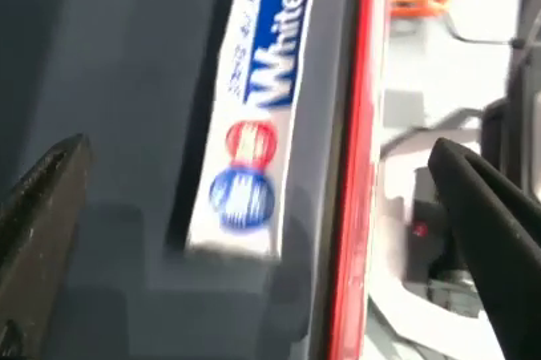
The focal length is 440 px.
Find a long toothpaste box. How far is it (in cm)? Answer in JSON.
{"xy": [239, 205], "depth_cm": 16.1}
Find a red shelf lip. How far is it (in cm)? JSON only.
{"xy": [360, 172], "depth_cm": 20.5}
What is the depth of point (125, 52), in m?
0.227
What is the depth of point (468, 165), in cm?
11.1
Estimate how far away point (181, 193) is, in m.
0.207
